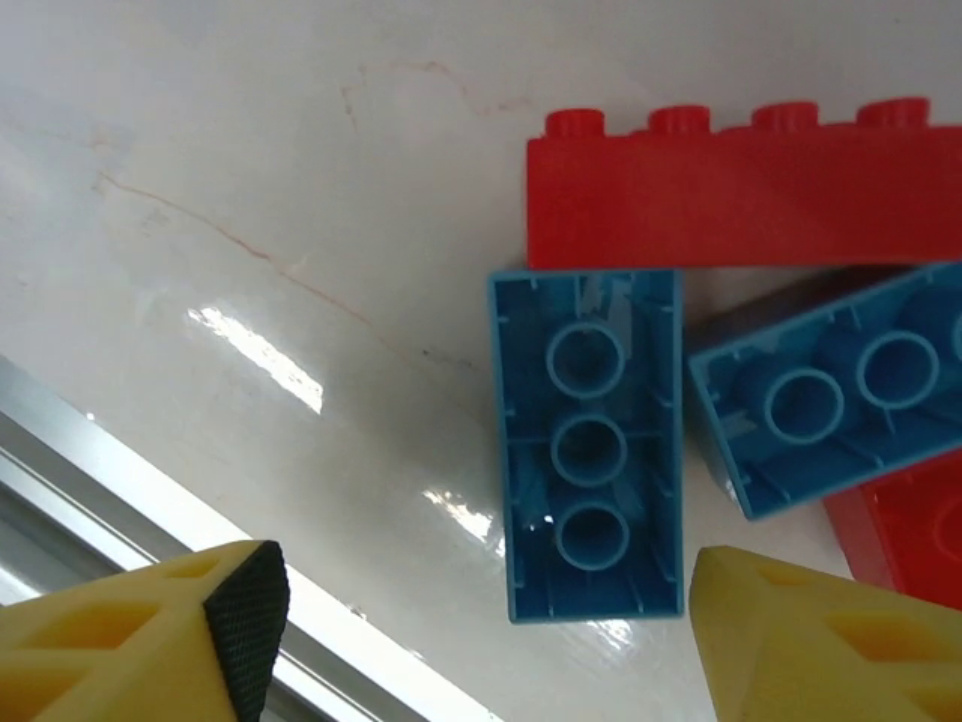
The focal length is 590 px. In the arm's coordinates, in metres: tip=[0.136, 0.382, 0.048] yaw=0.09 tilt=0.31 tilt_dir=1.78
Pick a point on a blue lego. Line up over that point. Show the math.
Blue lego: pixel (586, 342)
Where the gripper would land: (491, 491)
Gap right in the image ≈ 0.017 m
Gap up in the image ≈ 0.036 m
Image right, in the arm's axes = (cos(yaw), sin(yaw)) = (cos(0.09), sin(0.09)) = (0.996, 0.090)
Image up, in the arm's axes = (-sin(yaw), cos(yaw)) = (-0.090, 0.996)
Move = gap right · image right + gap up · image up = 0.017 · (0.996, 0.090) + 0.036 · (-0.090, 0.996) = (0.014, 0.037) m
New position = tip + move = (0.136, 0.382) + (0.014, 0.037) = (0.150, 0.419) m
Length of the move = √(0.014² + 0.037²) = 0.040 m
Lined up before moving (within 0.02 m)? 0.040 ≥ 0.02, so no
